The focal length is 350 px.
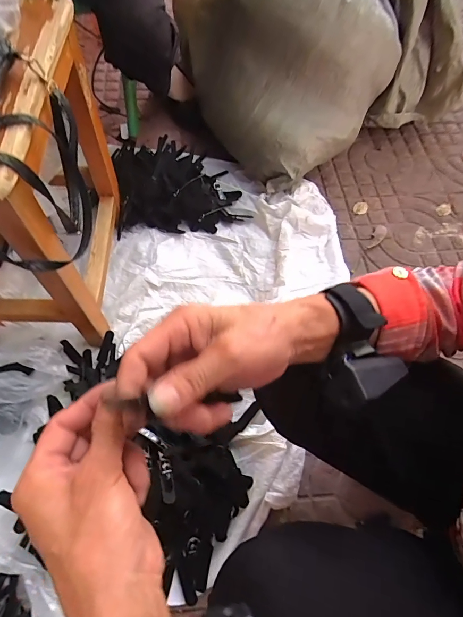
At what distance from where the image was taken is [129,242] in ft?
2.35

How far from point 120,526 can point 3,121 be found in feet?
1.16

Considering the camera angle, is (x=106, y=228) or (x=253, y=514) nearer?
(x=253, y=514)

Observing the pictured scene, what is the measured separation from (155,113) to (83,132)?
41.3 centimetres

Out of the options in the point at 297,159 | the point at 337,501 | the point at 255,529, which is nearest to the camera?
the point at 255,529

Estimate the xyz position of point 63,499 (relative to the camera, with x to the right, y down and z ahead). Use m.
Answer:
(-0.089, 0.101, 0.175)

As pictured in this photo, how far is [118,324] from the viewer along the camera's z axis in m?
0.64

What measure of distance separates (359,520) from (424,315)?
0.41 meters

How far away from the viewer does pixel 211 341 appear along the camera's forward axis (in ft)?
0.70

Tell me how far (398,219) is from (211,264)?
47.0cm

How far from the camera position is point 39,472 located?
183 mm

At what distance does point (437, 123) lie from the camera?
3.404 feet

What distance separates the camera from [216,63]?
0.80 metres

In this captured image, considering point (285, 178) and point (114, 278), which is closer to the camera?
point (114, 278)

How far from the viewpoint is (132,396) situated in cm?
18.8

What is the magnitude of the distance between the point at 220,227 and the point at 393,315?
53.7 cm

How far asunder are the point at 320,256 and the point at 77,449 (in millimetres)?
637

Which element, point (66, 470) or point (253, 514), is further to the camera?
point (253, 514)

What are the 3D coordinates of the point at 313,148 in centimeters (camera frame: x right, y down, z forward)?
(17.2, -34.3, 78.4)

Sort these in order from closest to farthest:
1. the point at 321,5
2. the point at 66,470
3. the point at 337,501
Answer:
the point at 66,470, the point at 337,501, the point at 321,5

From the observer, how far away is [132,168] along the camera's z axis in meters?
0.71

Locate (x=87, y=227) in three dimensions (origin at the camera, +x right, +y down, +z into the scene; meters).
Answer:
(-0.182, -0.100, 0.429)

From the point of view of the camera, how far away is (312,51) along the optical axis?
2.312ft
